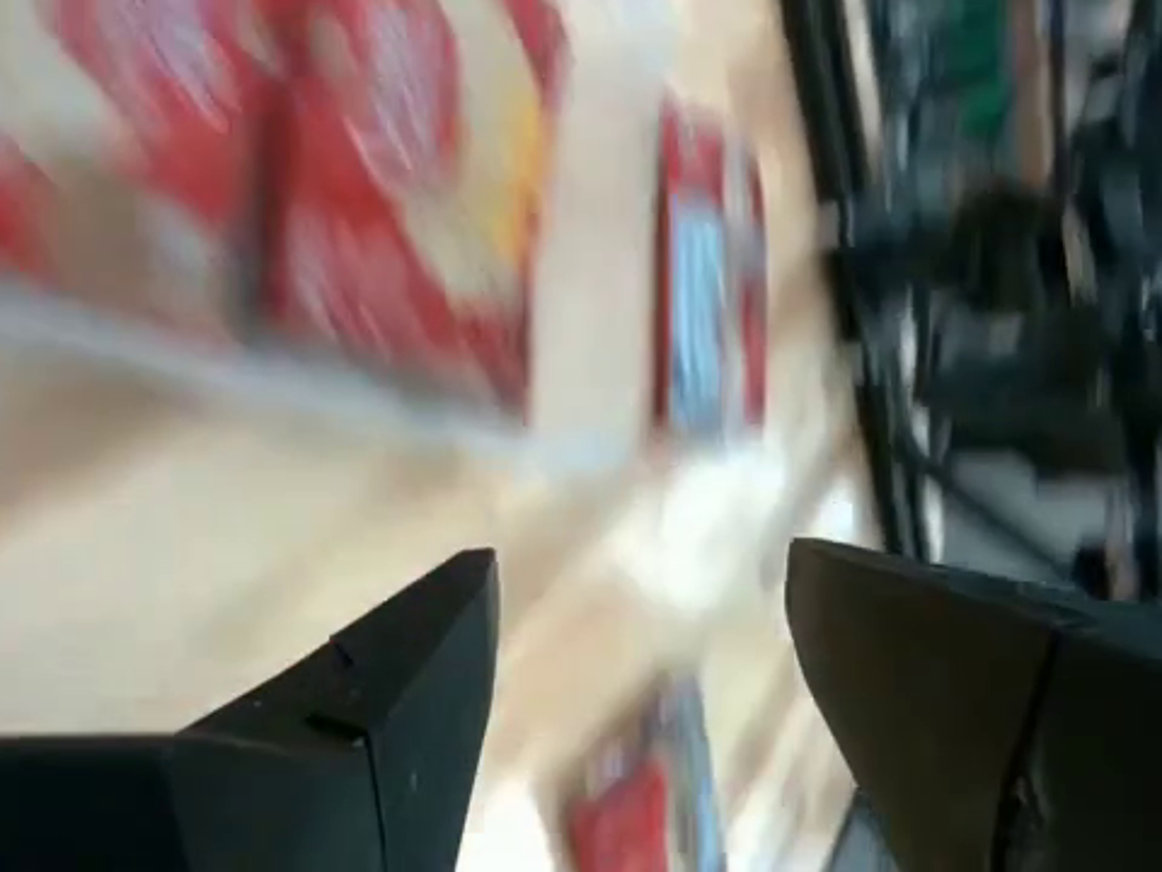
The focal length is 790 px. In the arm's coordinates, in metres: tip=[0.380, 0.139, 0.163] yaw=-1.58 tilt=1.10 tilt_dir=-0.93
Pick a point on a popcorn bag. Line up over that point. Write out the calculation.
Popcorn bag: at (20, 132)
Where the gripper would land: (88, 597)
Offset right in the image ≈ -0.037 m
Offset up in the image ≈ 0.099 m
Image right, in the arm's axes = (cos(yaw), sin(yaw)) = (cos(-1.58), sin(-1.58)) = (-0.009, -1.000)
Image up, in the arm's axes = (-sin(yaw), cos(yaw)) = (1.000, -0.009)
Move = offset right × image right + offset up × image up = -0.037 × (-0.009, -1.000) + 0.099 × (1.000, -0.009) = (0.099, 0.036) m
New position = tip + move = (0.380, 0.139) + (0.099, 0.036) = (0.479, 0.175) m
Length of the move = √(0.099² + 0.036²) = 0.105 m
Lined up before moving (within 0.02 m)? 0.105 ≥ 0.02, so no
